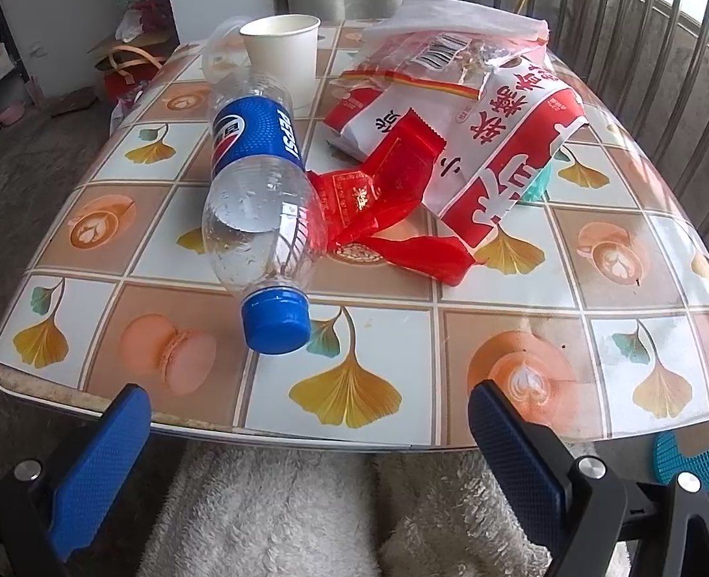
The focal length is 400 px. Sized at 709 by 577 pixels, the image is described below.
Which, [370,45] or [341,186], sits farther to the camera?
[370,45]

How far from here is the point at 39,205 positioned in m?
0.994

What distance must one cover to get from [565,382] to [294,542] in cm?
19.5

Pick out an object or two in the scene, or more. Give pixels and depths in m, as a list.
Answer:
- bottle [253, 194]: 0.194 m

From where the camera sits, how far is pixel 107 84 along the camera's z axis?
3.445ft

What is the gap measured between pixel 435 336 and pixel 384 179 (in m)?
0.114

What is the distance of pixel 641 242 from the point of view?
246mm

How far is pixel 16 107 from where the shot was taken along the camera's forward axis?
1.405 meters

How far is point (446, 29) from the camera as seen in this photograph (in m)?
0.266

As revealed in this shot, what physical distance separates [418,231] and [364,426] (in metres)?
0.127

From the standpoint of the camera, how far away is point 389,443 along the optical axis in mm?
169

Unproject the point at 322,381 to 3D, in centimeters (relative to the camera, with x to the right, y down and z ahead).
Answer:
(-1.5, 4.4, 18.5)

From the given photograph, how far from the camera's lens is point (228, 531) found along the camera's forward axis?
222 mm

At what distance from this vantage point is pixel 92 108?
1.364m

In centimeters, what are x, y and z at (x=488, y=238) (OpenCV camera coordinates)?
(8.6, -3.1, 24.4)

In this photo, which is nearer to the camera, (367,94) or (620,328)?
(620,328)

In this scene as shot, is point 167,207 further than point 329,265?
Yes

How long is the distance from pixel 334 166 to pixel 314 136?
0.152 ft
